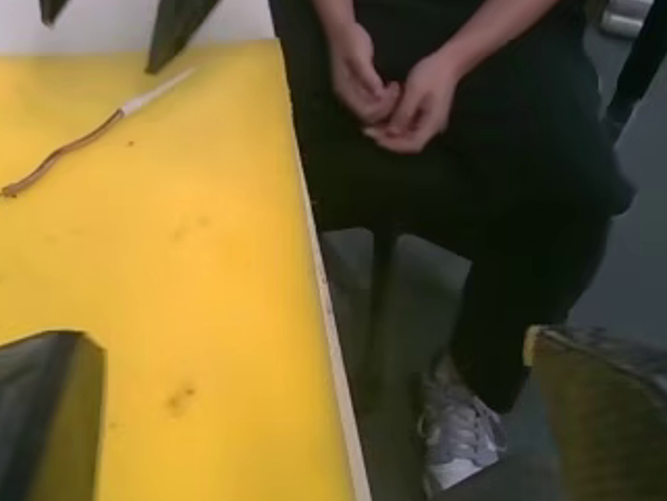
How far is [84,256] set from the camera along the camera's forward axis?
0.269 meters

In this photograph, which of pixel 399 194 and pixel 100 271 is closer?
pixel 100 271

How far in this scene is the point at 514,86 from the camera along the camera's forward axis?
94.1 cm

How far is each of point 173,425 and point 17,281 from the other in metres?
0.078

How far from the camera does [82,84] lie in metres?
0.352

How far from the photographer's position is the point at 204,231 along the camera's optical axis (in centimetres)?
28.6

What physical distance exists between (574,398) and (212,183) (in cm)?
23.1

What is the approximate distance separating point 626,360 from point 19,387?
0.188 ft

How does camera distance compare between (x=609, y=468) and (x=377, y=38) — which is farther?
(x=377, y=38)

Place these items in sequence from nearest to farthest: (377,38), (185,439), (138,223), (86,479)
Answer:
(86,479)
(185,439)
(138,223)
(377,38)

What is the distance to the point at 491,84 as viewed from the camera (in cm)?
94.2

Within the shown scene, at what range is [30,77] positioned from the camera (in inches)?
13.82

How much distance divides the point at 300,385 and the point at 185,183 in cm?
10.3

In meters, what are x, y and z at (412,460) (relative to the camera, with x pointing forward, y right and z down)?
(1.048, 0.099, 0.266)

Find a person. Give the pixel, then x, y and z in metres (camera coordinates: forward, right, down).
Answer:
[449, 19], at (0.951, 0.128, -0.256)

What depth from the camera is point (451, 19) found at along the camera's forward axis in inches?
37.42

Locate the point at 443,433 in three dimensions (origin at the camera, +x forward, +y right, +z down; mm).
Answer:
(1017, 133, 224)

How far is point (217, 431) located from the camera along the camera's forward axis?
222 mm
